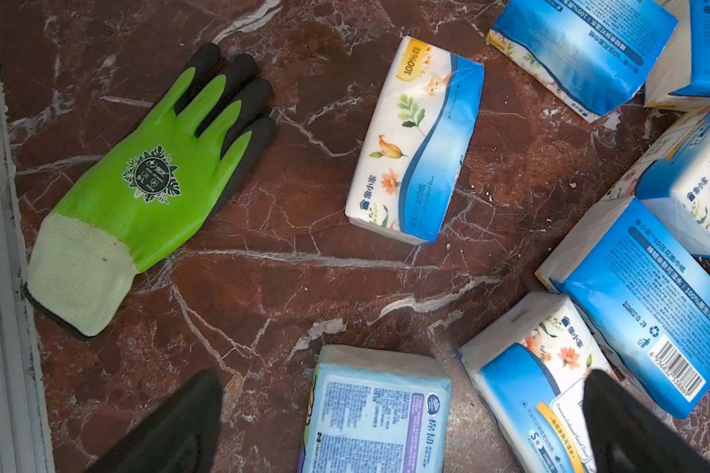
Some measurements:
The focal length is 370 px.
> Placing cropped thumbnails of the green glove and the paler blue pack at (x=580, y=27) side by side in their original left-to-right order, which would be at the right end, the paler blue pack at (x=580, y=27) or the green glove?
The paler blue pack.
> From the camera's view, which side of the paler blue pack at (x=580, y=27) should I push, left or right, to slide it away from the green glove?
Left.
